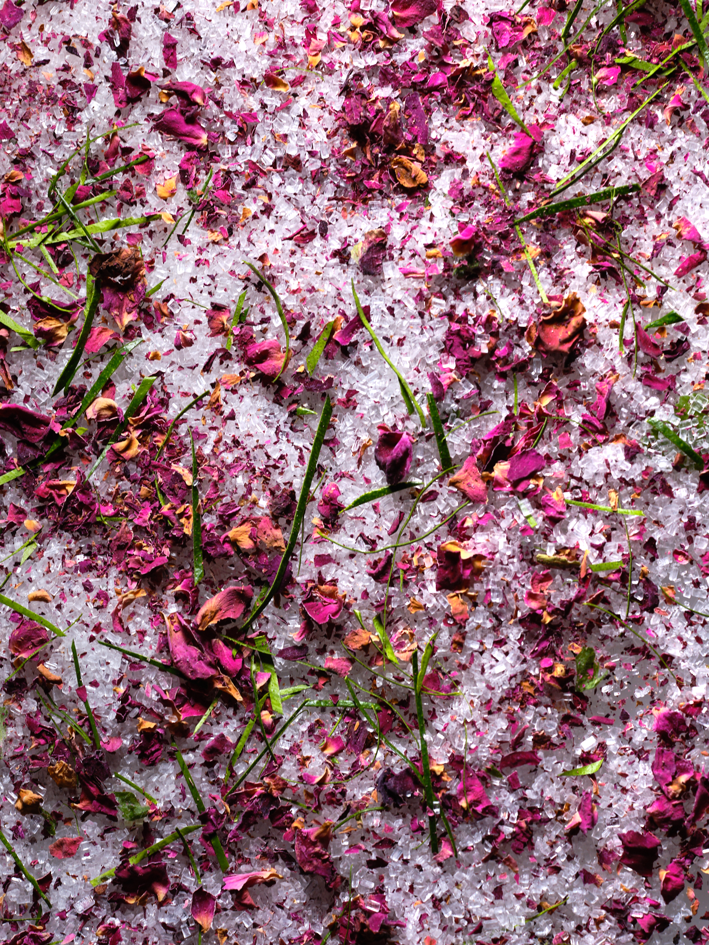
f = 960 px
Planning a pinch grasp on the brown dried leaf bit @ column 558, row 328: how wide is it? I need it in m.
0.01 m
Tell me how long the thin green leaf @ column 298, row 512 is, end to end. I need it in m.
0.06 m
From this photo, how wide is the dark purple petal @ column 393, row 453?
1: 0.06 m
2: 0.01 m
3: 0.03 m
4: 0.02 m
2
Camera distance of the thin green leaf @ column 298, row 512?
1: 0.23 m
2: 0.39 m
3: 0.14 m
1
What's the distance from my viewpoint to the dark purple petal @ column 393, row 453?
1: 0.12 m
2: 0.23 m
2
